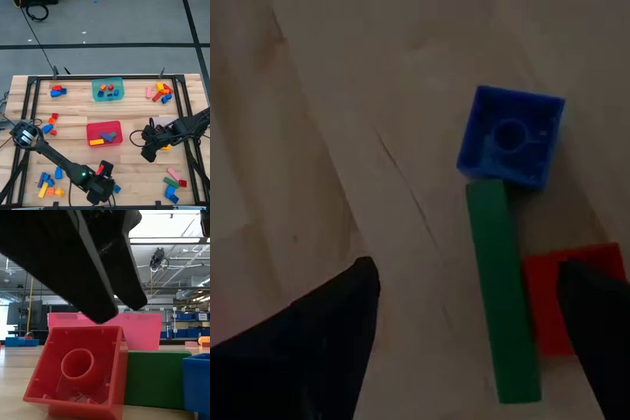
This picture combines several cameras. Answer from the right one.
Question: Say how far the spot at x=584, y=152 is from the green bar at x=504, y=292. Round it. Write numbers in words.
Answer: seven centimetres

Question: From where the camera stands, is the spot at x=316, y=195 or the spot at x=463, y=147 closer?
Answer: the spot at x=463, y=147

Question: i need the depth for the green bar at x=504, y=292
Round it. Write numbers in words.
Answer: twelve centimetres

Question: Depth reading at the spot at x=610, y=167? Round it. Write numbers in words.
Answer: fourteen centimetres

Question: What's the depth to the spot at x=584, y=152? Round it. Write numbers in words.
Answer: fourteen centimetres

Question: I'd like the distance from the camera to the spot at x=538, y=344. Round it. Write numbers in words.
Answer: twelve centimetres

